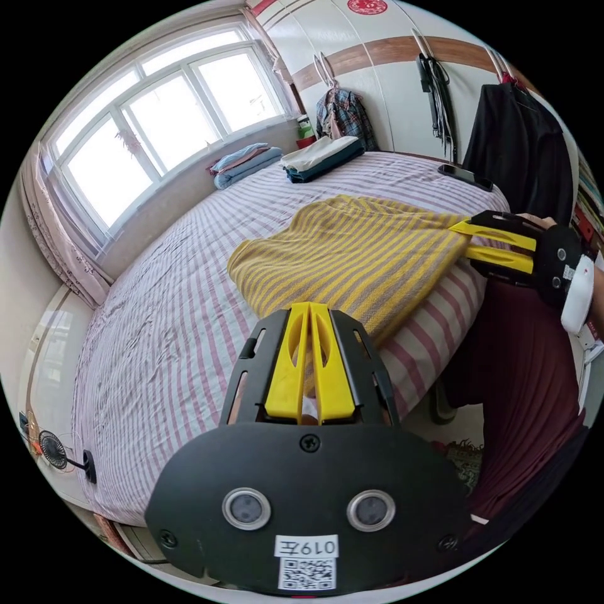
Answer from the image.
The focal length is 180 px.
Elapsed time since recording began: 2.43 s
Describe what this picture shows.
A fisheye view of a bedroom shows two black grippers with yellow fingers at a bed where a yellow striped cloth is laid out, with a bright window and hanging clothes behind.

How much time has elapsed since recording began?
2.43 s have elapsed since recording began.

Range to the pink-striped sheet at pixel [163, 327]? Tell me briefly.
Along the camera's viewing axis, the pink-striped sheet at pixel [163, 327] is 44.1cm out.

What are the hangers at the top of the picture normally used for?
Hanging up clothes

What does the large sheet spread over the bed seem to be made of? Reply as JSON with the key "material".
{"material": "fabric"}

